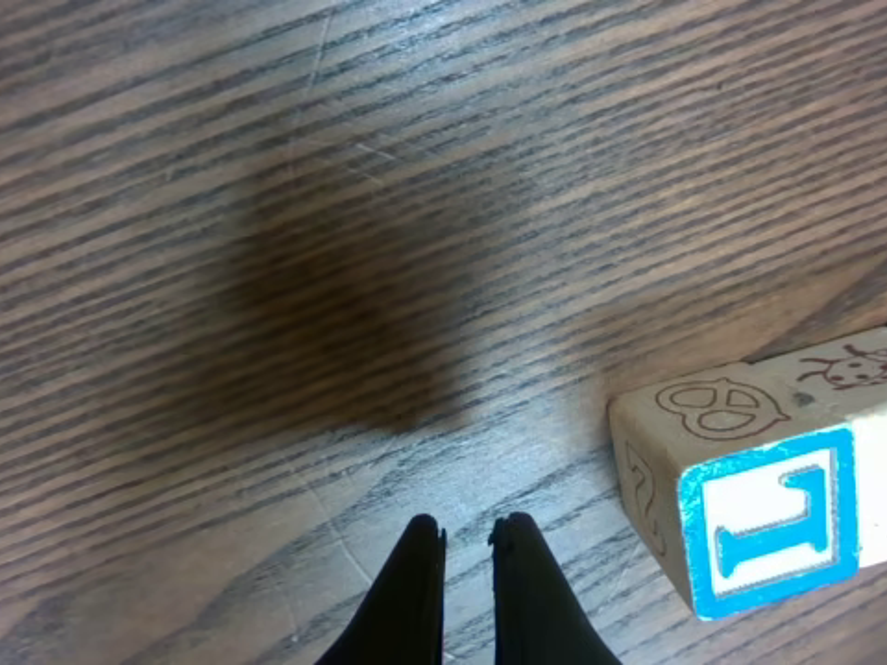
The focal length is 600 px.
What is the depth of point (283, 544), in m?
0.119
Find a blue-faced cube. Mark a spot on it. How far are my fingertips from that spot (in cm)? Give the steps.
Where the fingertips would meet: at (456, 546), depth ≈ 9.5 cm
Blue-faced cube: at (732, 446), depth ≈ 9.4 cm
Ahead = object depth - fingertip depth = 9.4 - 9.5 = -0.1 cm
Right of the fingertips ≈ 4.3 cm
Down from the fingertips ≈ -1.6 cm
Distance = √(ahead² + right² + down²) = √((-0.1)² + 4.3² + (-1.6)²) = 4.6 cm
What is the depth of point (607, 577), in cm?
13.2
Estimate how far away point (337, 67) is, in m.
0.097
